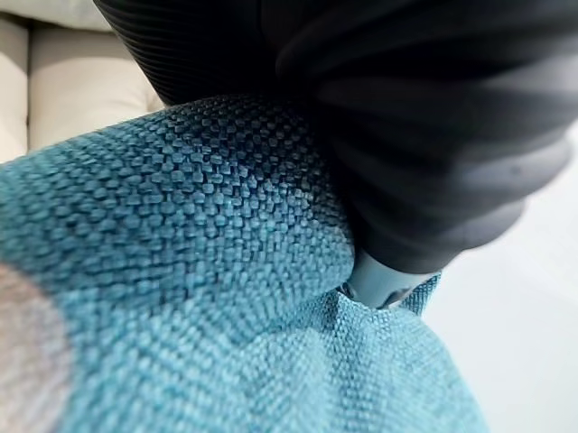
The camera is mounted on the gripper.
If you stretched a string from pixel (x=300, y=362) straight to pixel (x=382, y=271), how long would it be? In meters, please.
0.033 m.
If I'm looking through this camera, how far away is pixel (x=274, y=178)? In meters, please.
0.063 m.
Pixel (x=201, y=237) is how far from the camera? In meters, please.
0.056 m.
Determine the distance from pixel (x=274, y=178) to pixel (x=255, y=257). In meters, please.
0.018 m.
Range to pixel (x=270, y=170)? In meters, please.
0.063 m.
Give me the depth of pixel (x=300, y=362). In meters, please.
0.074 m.
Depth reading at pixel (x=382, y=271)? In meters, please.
0.077 m.
